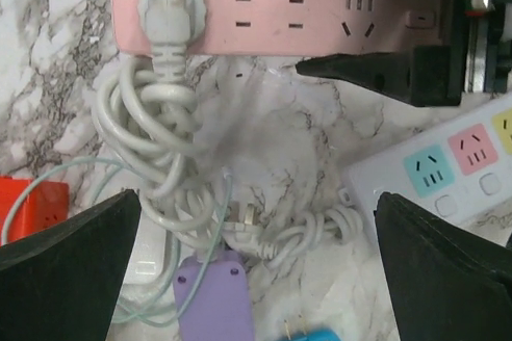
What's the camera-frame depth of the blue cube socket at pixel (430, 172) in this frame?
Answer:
32.4 centimetres
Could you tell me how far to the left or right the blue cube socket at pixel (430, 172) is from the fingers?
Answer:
right: 12.9 centimetres
